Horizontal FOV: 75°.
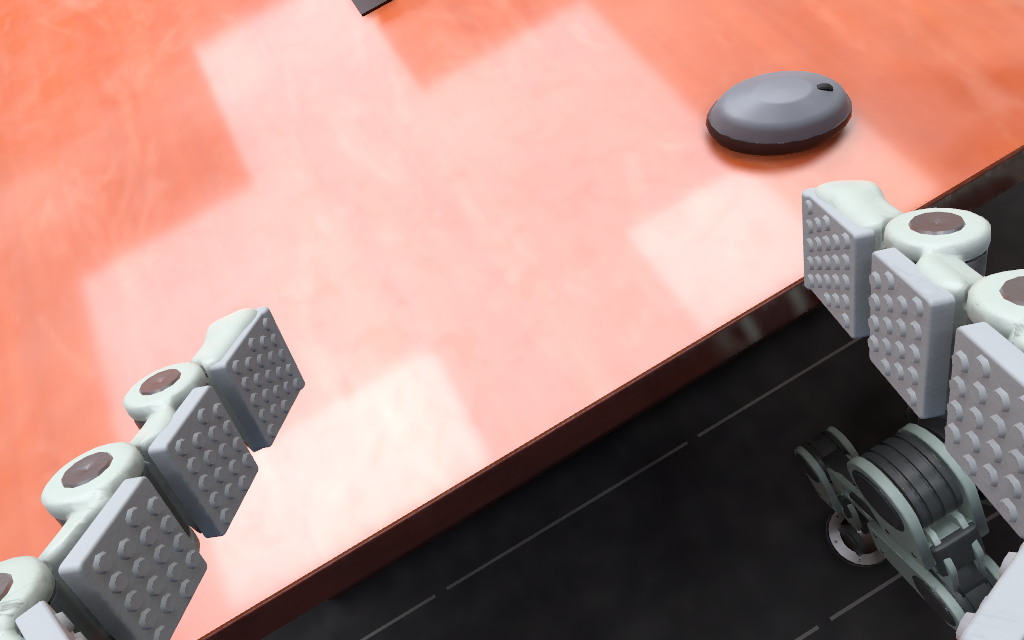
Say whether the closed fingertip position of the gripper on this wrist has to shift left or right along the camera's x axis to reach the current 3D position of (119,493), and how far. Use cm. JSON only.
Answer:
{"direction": "left", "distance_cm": 6.4}

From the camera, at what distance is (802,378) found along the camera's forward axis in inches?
45.95

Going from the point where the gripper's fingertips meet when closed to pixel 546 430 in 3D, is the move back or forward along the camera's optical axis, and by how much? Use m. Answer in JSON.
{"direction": "forward", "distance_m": 0.277}

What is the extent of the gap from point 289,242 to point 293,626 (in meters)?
0.876

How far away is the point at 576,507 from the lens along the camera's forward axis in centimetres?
114.8

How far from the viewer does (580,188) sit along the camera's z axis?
0.503 m

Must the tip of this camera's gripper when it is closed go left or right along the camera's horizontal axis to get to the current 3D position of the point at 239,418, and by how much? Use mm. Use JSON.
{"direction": "left", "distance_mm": 60}

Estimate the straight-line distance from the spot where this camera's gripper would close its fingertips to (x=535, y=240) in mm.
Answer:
345

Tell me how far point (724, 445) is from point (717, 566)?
19.7 centimetres

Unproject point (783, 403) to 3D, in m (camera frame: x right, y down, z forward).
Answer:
(0.466, 0.143, 1.155)

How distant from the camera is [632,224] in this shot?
48.0cm

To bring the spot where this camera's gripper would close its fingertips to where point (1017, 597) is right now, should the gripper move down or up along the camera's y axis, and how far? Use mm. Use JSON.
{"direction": "down", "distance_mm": 29}

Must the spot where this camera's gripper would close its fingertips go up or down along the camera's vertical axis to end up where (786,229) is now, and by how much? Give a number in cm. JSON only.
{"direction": "up", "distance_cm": 5.5}

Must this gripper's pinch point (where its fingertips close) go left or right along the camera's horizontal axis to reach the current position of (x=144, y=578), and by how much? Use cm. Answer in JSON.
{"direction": "left", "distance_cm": 6.0}

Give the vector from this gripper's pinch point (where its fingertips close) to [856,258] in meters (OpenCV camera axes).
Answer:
(0.056, -0.005, -0.032)

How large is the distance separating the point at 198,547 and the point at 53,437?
0.475 m

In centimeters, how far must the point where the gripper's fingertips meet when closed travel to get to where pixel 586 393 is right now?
29.1

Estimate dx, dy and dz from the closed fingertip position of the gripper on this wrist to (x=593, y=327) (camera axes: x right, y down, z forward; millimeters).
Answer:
(50, 11, 302)

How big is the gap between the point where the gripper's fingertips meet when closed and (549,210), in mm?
359

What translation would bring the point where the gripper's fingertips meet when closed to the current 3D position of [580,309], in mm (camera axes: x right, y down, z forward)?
(42, -1, 310)
